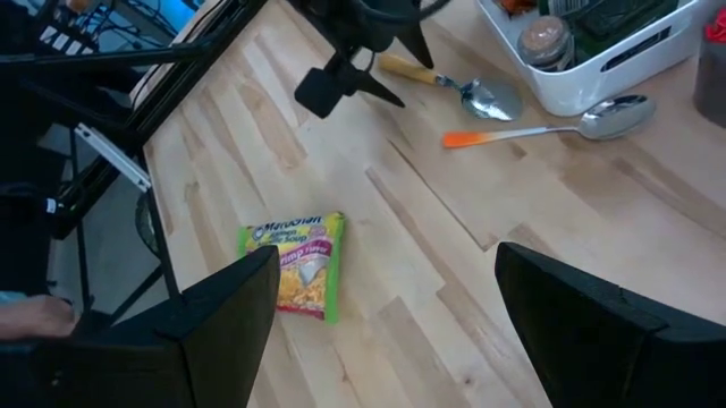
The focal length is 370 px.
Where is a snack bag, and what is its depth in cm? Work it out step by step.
Pixel: (306, 237)
Edges: (286, 310), (292, 219)
Span in pixels = √((292 − 286)² + (310 − 219)²) = 91 px
Actual span ≈ 9.8 cm
Depth = focal length × actual span ÷ span in pixels = 370 × 9.8 ÷ 91 = 39.8 cm
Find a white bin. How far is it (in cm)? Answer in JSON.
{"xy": [571, 91], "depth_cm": 28.2}
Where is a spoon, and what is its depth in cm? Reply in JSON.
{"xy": [624, 112], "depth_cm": 28.0}
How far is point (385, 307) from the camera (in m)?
0.36
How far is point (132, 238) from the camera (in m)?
2.26
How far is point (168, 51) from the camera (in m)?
0.61
